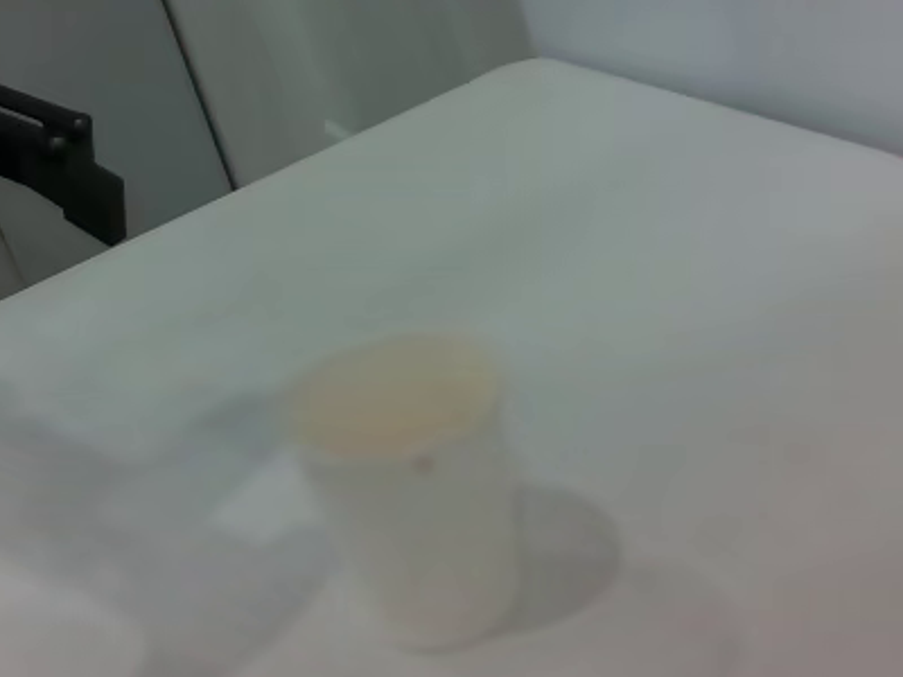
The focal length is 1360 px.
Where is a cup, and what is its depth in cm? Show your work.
Location: (398, 416)
Endpoints: (386, 339), (430, 649)
Size in pixels = sqrt((430 - 386)**2 + (649 - 339)**2) = 313 px
Physical size ~ 10.1 cm
Distance = focal length * physical size / size in pixels = 1360 * 10.1 / 313 = 43.9 cm
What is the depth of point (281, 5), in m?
1.440
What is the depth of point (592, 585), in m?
0.449
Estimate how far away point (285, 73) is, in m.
1.522
